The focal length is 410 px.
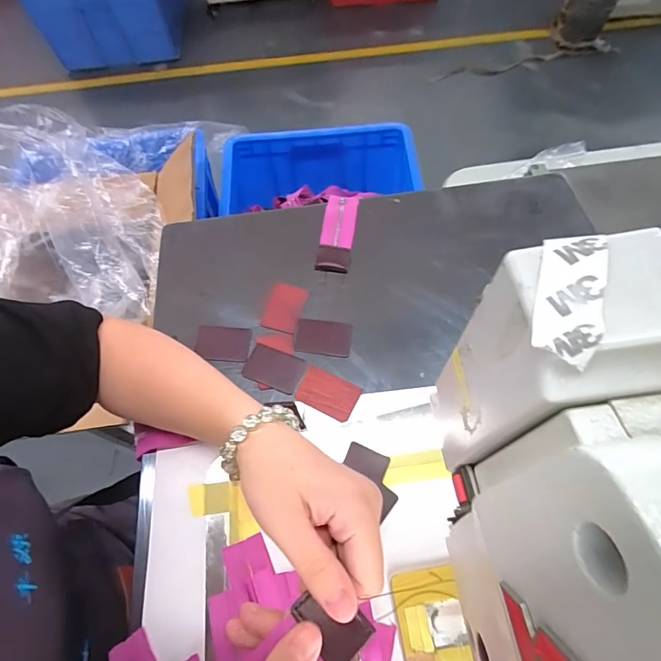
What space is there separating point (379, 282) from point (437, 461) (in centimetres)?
18.3

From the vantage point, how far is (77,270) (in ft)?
1.874

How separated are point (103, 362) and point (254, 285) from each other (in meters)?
0.161

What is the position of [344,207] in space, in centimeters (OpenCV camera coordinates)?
(1.5, -13.8, 45.9)

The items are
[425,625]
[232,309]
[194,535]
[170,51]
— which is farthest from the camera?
[170,51]

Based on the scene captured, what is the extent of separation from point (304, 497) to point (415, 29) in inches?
105.96

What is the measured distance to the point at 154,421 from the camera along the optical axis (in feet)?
1.027

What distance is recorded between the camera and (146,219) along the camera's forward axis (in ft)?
2.073

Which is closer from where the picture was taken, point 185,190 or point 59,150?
point 59,150

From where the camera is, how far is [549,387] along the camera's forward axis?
0.108 m

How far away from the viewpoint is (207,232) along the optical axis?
453 mm

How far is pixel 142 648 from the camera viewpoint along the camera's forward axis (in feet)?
0.905

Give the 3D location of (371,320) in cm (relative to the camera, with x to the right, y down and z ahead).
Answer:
(4.0, -0.9, 39.6)

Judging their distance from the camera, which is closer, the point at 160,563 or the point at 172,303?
the point at 160,563

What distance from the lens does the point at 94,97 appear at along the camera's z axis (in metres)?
2.018

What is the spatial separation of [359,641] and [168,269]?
1.217 feet

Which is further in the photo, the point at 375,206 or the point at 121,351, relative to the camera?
the point at 375,206

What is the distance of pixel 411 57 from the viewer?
2100mm

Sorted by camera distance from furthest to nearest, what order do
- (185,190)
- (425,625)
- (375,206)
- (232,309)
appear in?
(185,190), (375,206), (232,309), (425,625)

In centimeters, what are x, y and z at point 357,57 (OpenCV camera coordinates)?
(13.4, -138.4, 209.4)

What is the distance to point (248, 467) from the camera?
23.0cm

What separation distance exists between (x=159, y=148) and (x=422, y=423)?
758mm

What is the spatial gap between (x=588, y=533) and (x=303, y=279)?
35.1cm
